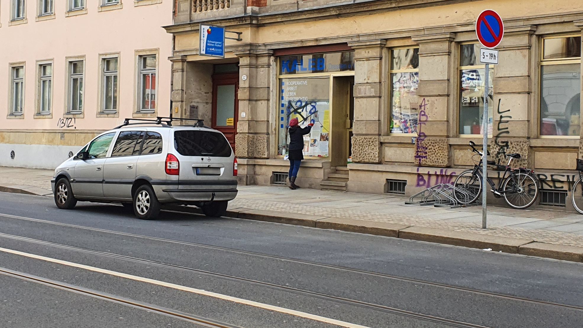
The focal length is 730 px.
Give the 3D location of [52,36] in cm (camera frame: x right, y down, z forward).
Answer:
(-884, -470, 2702)

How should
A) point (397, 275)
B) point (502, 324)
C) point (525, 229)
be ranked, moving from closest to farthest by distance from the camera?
point (502, 324) < point (397, 275) < point (525, 229)

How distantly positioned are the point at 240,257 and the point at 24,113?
2185cm

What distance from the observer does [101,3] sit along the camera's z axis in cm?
2520

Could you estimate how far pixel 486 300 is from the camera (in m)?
6.72

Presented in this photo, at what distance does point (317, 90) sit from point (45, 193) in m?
7.32

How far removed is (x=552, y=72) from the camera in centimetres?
1498

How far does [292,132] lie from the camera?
18.5 m

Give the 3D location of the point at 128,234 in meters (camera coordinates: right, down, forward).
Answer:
(-2.39, 1.03, 10.73)

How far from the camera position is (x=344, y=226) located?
12047 mm

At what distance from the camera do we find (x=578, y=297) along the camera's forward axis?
6961mm

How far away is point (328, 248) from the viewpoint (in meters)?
9.73

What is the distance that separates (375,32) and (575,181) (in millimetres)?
5899

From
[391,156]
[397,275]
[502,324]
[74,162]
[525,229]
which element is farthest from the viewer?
[391,156]

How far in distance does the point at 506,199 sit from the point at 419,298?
28.3ft

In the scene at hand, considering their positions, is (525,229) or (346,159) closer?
(525,229)

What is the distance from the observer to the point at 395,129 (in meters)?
17.5

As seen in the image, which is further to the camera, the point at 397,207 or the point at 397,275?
the point at 397,207

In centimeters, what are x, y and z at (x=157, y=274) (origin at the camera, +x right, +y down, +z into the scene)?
(-138, 114, 750)

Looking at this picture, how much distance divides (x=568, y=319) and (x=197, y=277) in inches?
139

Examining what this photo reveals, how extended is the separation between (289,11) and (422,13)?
393 cm

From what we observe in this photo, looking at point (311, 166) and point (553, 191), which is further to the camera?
point (311, 166)

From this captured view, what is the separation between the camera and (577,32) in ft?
47.8
